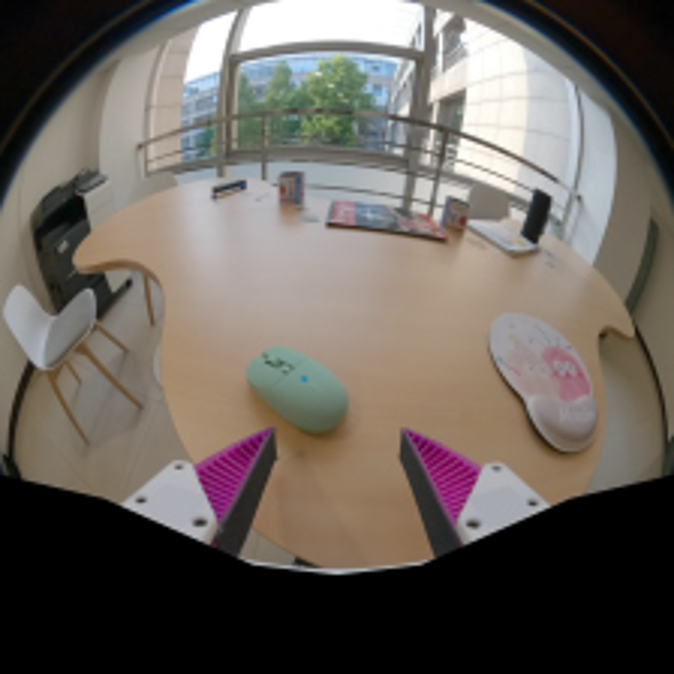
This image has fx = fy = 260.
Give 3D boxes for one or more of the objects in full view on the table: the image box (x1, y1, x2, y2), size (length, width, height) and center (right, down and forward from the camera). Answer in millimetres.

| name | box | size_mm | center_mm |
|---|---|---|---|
| green computer mouse | [247, 346, 349, 433] | [93, 49, 34] | [-35, 47, 225] |

